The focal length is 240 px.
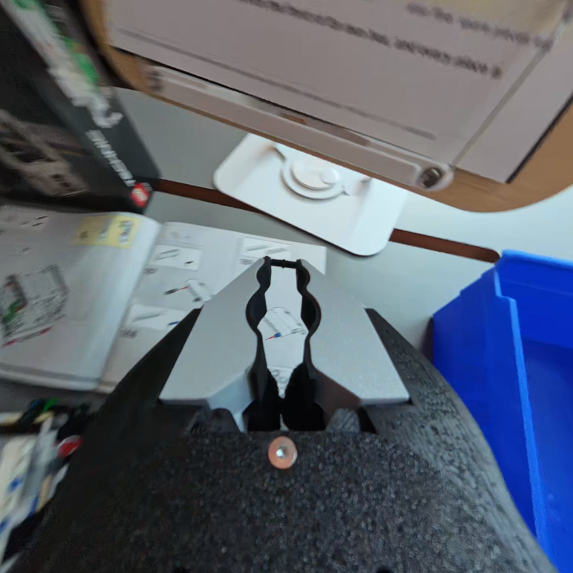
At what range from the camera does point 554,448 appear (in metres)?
0.202

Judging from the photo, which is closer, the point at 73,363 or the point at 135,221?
the point at 73,363

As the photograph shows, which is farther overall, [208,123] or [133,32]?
[208,123]

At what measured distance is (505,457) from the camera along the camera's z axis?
127 mm

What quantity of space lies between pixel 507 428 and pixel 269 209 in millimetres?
270

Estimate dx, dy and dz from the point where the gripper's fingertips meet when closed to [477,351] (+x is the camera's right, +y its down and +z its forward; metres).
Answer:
(0.132, 0.060, 0.013)

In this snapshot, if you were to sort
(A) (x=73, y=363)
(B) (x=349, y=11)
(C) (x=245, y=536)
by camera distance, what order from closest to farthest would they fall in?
(C) (x=245, y=536), (B) (x=349, y=11), (A) (x=73, y=363)

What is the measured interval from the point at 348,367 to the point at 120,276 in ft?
0.812

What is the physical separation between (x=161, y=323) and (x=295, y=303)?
5.16 inches

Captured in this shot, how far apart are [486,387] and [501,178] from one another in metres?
0.127

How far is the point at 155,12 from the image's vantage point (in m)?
0.156

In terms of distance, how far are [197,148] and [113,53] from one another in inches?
5.77

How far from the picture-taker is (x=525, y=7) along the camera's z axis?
4.24 inches

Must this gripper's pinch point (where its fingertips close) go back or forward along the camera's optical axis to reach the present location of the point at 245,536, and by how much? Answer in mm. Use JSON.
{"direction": "back", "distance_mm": 113}

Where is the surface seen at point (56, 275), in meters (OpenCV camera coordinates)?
(-0.231, -0.011, 0.241)

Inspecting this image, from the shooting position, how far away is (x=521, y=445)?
11.9cm

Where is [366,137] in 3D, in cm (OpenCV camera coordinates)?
(4.8, -9.0, 14.5)

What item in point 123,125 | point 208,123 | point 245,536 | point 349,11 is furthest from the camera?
point 208,123

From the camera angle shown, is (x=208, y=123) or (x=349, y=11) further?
(x=208, y=123)

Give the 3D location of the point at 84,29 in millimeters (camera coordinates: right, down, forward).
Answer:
(-158, -201, 188)

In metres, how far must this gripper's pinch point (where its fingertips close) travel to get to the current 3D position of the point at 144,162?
0.236

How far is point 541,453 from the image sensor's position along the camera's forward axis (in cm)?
20.1

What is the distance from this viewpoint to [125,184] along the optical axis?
9.76 inches

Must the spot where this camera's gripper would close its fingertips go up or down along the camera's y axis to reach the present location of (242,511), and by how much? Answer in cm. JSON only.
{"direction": "down", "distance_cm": 5.4}

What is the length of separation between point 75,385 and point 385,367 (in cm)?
24.9

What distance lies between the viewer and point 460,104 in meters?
0.130

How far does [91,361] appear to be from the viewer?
0.686 feet
